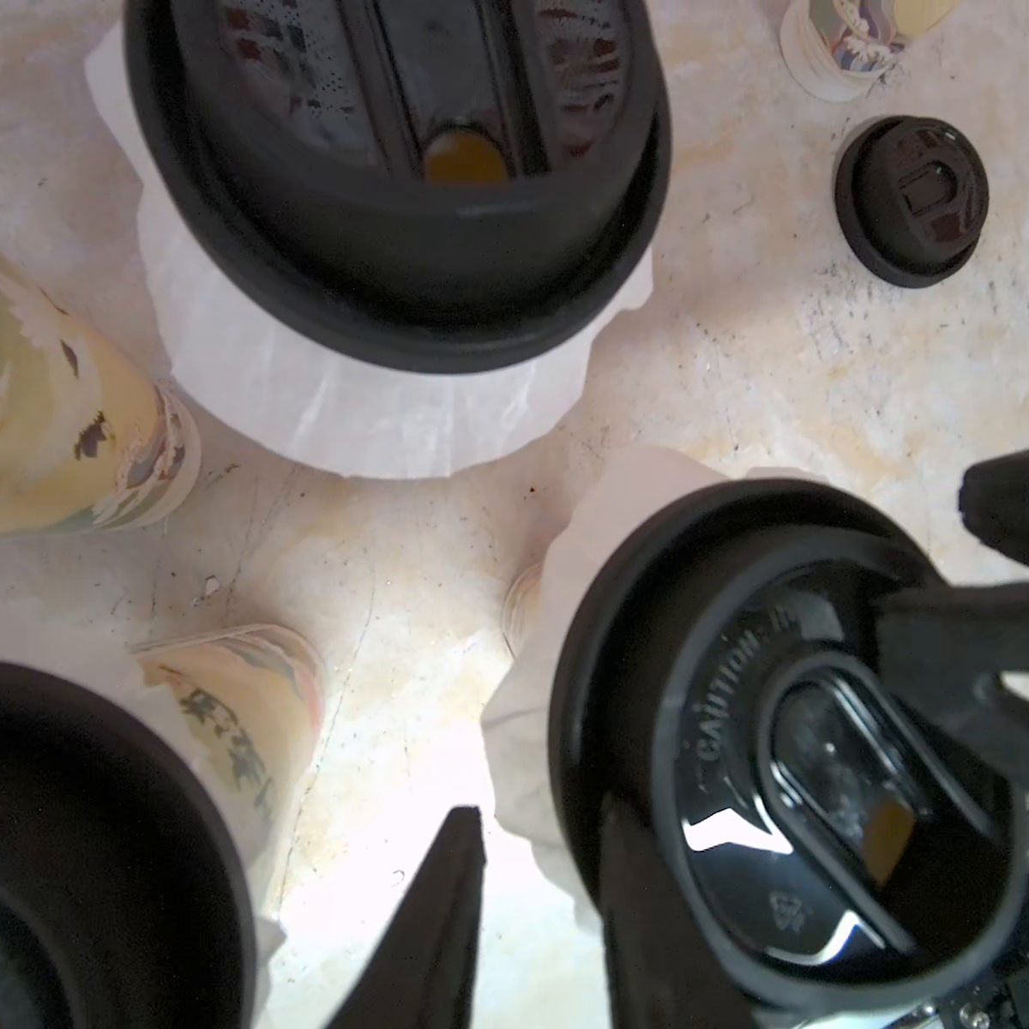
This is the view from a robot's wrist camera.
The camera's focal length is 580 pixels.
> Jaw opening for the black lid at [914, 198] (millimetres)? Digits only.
86
